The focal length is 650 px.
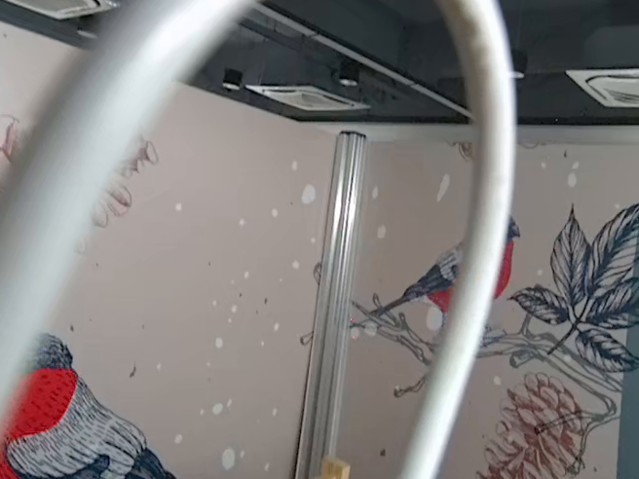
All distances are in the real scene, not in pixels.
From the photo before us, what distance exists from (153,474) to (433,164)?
511 millimetres

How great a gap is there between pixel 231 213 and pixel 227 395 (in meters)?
0.23

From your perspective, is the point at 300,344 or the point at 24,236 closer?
the point at 24,236

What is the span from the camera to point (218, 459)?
2.946 feet

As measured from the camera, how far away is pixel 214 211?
2.744 ft

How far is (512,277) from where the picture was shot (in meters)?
0.82

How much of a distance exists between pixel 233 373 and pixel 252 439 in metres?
0.10

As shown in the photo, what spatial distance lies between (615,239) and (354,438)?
0.45m

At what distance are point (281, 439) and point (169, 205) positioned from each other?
0.38 meters

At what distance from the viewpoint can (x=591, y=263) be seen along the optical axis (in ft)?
2.49

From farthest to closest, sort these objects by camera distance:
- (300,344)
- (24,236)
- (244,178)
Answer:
(300,344), (244,178), (24,236)

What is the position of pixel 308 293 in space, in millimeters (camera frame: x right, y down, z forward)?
(-14, 70, 982)

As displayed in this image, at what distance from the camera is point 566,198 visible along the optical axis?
0.78m

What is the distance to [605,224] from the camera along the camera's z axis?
75.1 centimetres

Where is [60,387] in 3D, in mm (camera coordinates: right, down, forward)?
(-268, 141, 724)

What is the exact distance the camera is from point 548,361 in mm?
787

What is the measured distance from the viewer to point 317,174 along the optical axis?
96.4cm

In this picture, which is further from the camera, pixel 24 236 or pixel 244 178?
pixel 244 178

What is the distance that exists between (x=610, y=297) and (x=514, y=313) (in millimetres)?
119

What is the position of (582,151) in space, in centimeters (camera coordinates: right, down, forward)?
(31.9, -10.2, 77.4)

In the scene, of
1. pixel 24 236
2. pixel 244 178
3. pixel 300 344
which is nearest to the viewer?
pixel 24 236

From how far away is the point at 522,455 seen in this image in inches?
31.65

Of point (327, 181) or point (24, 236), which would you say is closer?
point (24, 236)
